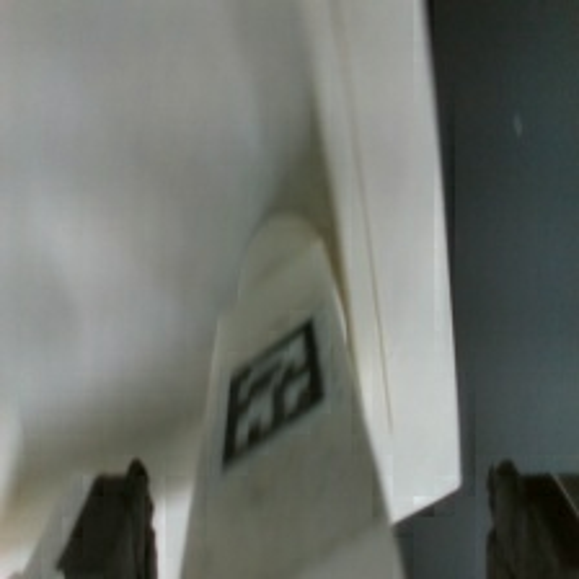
Measured point to point, the panel located at [130, 182] and the leg located at [285, 389] are 8 centimeters apart.
When the surface at [197, 546] and the panel located at [130, 182] are compared by camera distance, the farther is the panel located at [130, 182].
Going straight from the surface at [482, 523] to the surface at [143, 52] covers 17 centimeters.
In camera coordinates, the surface at [68, 112] has a depth of 13 centimeters.
Checking the surface at [482, 523] against the leg located at [285, 389], the farther from the camera turns out to be the surface at [482, 523].
The distance from the camera to the surface at [143, 52] is 12 centimeters.
Checking the surface at [360, 259] against the surface at [308, 531], the farther from the camera turns out to be the surface at [360, 259].
